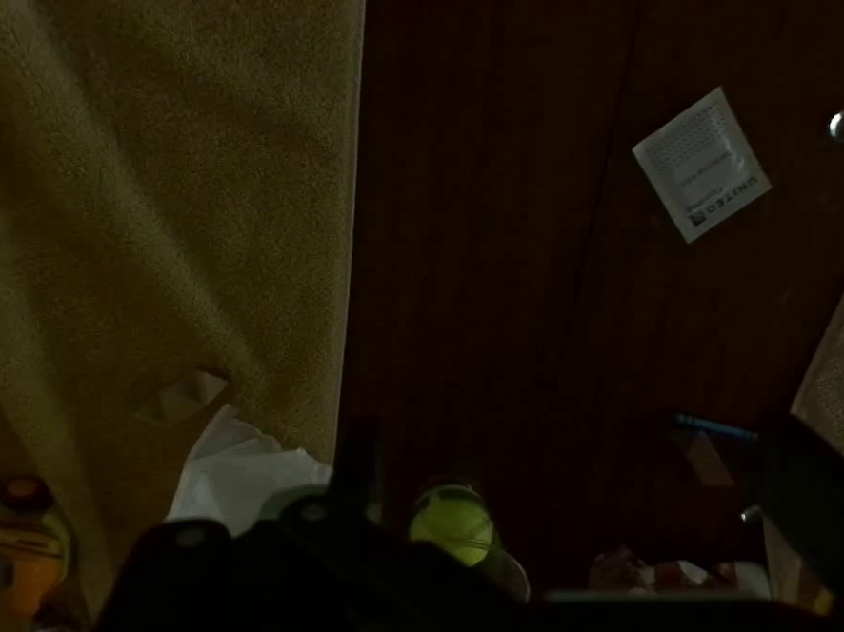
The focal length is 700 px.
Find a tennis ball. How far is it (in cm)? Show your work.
Location: (451, 522)
Edge pixels: (421, 505), (493, 539)
Size in the image = sqrt((493 - 421)**2 + (539 - 505)**2) = 80 px
Real size ~ 5.7 cm
Distance from the camera = focal length * real size / size in the image = 700 * 5.7 / 80 = 49.9 cm
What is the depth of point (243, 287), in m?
0.465
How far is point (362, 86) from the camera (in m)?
0.423
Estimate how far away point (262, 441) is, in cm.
50.3
